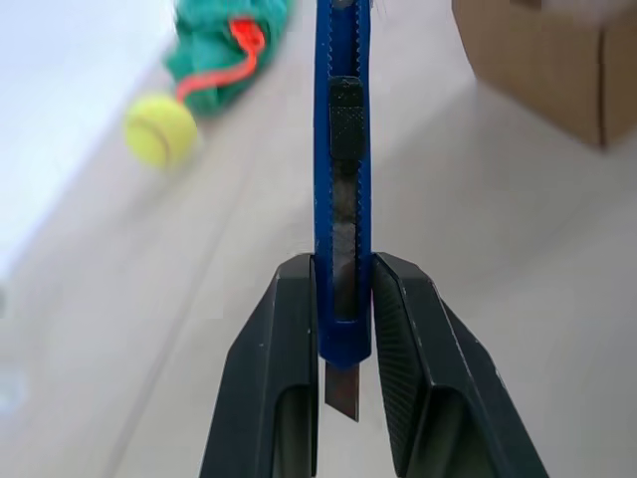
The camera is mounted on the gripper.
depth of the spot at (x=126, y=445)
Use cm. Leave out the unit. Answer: 25.5
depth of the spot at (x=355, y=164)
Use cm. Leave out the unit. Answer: 9.5
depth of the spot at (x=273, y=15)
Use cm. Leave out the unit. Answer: 40.2
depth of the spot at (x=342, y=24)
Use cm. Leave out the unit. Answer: 10.1
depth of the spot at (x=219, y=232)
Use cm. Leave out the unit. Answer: 33.1
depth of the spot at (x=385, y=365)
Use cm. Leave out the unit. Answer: 7.9
